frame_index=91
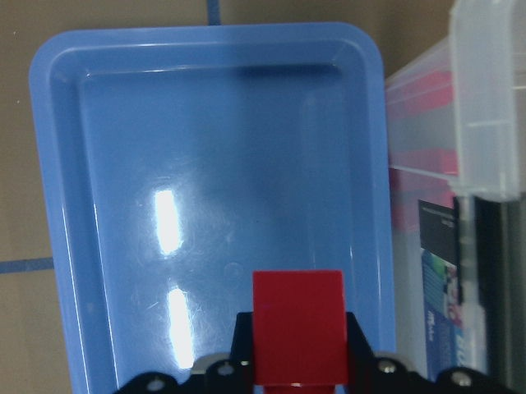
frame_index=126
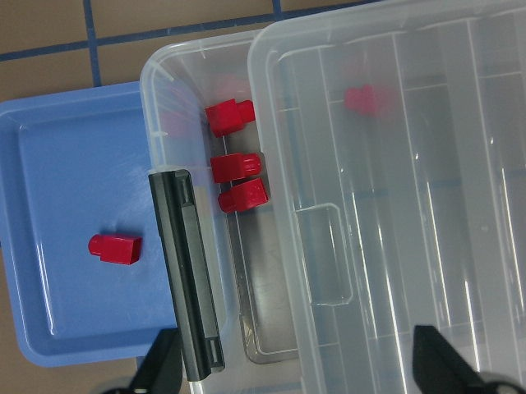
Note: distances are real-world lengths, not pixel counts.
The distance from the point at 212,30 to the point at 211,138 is 5.5 in.
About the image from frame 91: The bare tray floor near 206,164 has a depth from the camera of 12.5 in.
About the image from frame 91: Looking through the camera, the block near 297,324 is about 5.4 in away.
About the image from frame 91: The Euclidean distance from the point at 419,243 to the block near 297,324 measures 6.5 in.
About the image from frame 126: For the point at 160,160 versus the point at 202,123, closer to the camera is the point at 160,160.
